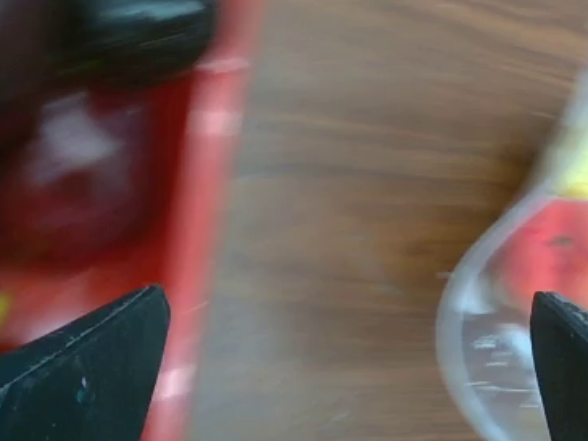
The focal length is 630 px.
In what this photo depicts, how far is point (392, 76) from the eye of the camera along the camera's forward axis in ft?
1.24

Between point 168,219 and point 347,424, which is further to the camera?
point 347,424

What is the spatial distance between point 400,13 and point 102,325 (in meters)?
0.31

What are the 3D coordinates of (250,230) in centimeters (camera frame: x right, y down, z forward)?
(-2.3, 0.6, 34.9)

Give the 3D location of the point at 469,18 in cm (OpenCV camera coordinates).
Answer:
(11.6, -13.3, 40.0)

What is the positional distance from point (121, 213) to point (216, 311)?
110 mm

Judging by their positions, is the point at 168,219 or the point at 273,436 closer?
the point at 168,219

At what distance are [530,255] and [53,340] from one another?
28.6cm

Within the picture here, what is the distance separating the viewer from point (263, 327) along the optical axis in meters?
0.35

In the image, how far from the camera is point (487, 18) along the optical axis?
1.331 feet

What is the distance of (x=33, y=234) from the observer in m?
0.24

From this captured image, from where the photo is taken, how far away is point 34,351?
0.361 feet

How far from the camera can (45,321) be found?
30.7 cm

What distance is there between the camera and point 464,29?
39.9 cm

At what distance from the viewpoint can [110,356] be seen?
0.12 meters

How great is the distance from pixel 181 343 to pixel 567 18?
0.36 metres

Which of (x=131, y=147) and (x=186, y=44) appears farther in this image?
(x=131, y=147)

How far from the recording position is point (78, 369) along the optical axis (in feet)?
0.36

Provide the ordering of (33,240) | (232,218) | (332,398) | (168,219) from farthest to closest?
(332,398), (232,218), (168,219), (33,240)

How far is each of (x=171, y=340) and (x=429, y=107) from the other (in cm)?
22.3

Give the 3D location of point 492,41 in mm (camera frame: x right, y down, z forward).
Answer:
(133, -121, 407)

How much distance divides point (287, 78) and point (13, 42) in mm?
185

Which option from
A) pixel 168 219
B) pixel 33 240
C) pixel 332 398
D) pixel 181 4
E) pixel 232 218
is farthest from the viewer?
pixel 332 398
